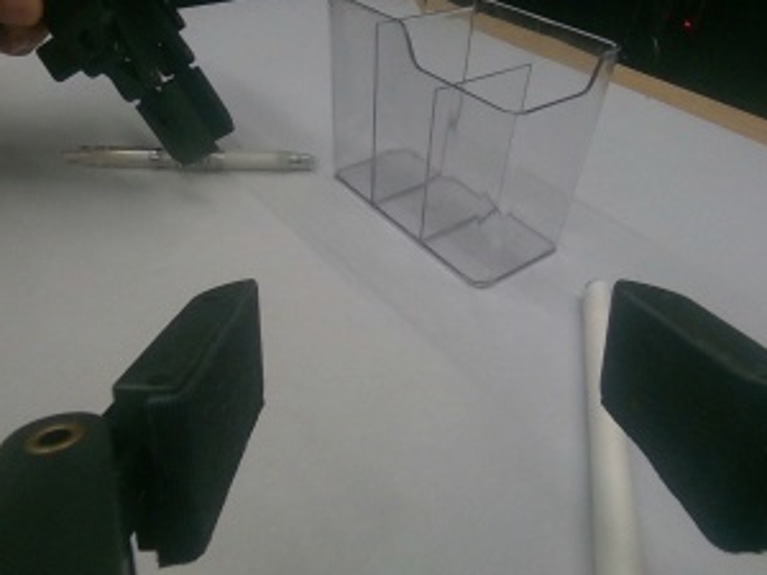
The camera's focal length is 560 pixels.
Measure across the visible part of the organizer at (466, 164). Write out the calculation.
Real size ≈ 13.0 cm
Opposite edges: (332, 92), (579, 174)
Apparent size = √((579 - 332)² + (174 - 92)²) = 260 px
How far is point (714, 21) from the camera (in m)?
1.71
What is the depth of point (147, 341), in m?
0.23
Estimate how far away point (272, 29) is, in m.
0.53
